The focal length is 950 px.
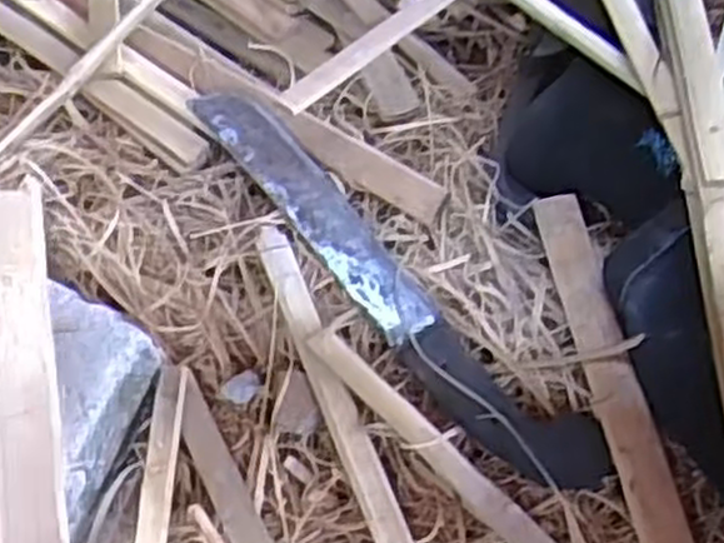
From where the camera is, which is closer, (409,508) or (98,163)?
(409,508)

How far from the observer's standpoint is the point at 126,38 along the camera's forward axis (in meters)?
0.769

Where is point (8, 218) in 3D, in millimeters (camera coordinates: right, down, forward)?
(-92, -14, 247)

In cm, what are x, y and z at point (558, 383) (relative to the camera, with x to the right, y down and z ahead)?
(12.7, 7.2, 61.7)

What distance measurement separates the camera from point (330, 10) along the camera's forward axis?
0.781m

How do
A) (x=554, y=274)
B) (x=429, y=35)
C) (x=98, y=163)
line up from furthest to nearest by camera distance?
(x=429, y=35) > (x=98, y=163) > (x=554, y=274)

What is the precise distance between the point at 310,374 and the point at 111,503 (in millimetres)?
156

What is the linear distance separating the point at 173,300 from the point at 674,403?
0.338 m

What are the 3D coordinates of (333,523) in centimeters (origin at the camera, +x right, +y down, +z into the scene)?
(-1.8, 15.7, 59.2)

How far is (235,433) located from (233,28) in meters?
0.356

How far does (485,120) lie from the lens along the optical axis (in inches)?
28.98

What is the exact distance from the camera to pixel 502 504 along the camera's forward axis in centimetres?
57.4

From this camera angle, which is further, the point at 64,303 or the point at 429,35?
the point at 429,35

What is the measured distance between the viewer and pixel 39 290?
247 mm

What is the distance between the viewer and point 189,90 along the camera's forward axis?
74.9 centimetres

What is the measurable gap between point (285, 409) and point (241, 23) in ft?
1.138

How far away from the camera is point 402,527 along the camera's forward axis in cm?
58.2

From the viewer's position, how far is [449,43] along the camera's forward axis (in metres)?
0.812

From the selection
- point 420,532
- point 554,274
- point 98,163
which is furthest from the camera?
point 98,163

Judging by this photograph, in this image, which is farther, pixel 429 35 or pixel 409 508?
pixel 429 35

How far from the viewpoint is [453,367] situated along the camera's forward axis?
2.004 ft

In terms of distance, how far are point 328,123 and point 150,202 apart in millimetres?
145

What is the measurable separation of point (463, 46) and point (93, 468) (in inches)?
18.06
